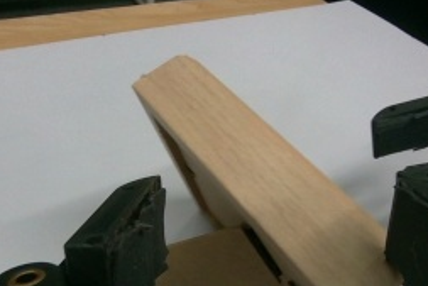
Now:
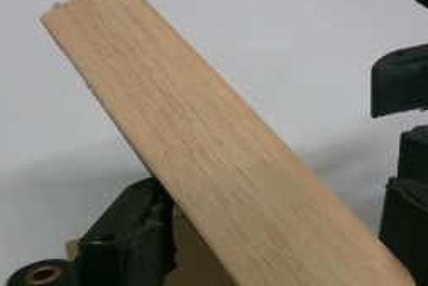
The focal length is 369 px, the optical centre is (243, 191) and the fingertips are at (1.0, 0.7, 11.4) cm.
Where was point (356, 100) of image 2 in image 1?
[362, 132]
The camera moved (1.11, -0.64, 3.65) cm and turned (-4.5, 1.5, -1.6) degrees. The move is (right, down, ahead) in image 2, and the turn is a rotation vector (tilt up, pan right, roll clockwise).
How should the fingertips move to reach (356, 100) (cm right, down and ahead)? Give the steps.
Match in image 1: (362, 132)
Lens distortion: small
With the camera's turn undone = (362, 132) rotated by (4.5, -1.5, 1.6) degrees = (355, 106)
Disparity in y = 106 - 100 = 6 px, too small to triangulate
Depth ~ 31.7 cm
Right of the camera = (x - centre x) * depth / focal length = (356 - 243) * 31.7 / 369 = 9.7 cm
Down from the camera = (y - centre y) * depth / focal length = (100 - 191) * 31.7 / 369 = -7.8 cm
Offset = (right, down, depth) - fingertips = (9.7, -7.8, 31.7) - (1.0, 0.7, 11.4) = (8.7, -8.5, 20.3) cm
If I closed now, would that point be between the fingertips? no
